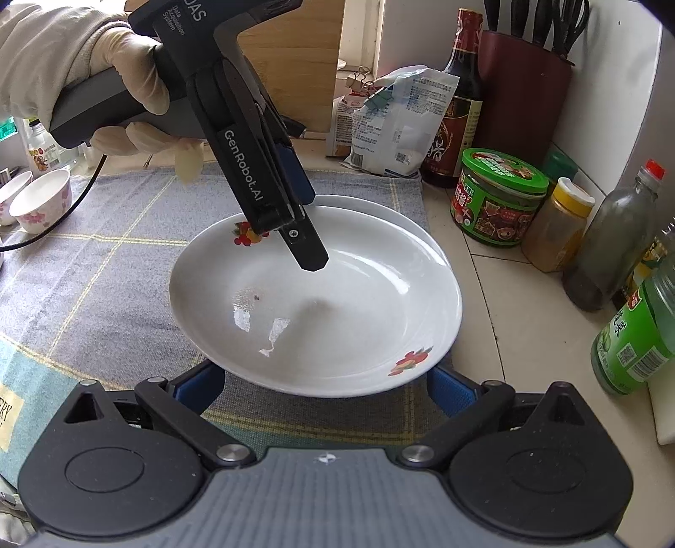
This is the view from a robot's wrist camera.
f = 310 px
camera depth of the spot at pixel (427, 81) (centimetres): 29
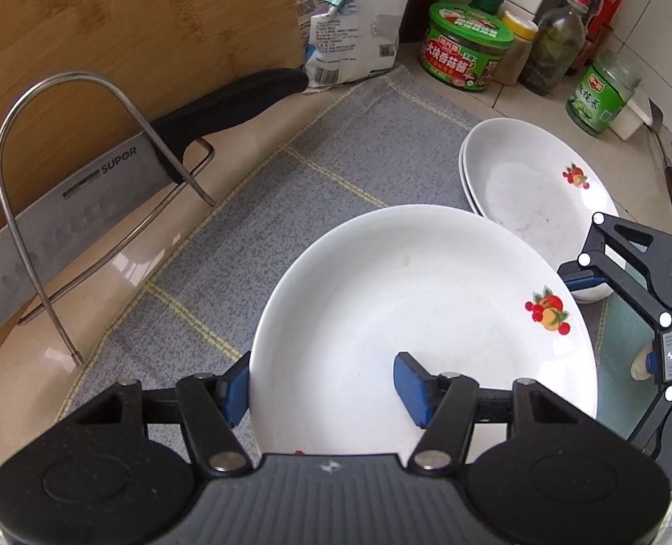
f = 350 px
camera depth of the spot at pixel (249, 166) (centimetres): 26
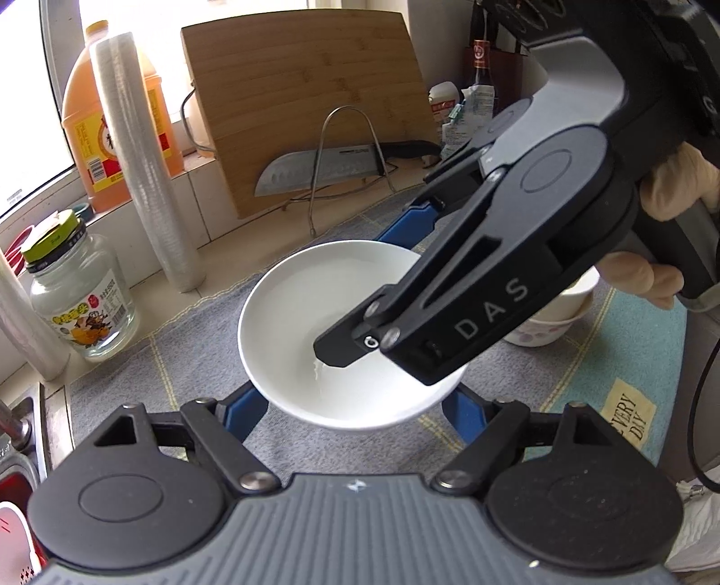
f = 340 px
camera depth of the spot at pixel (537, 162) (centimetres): 8
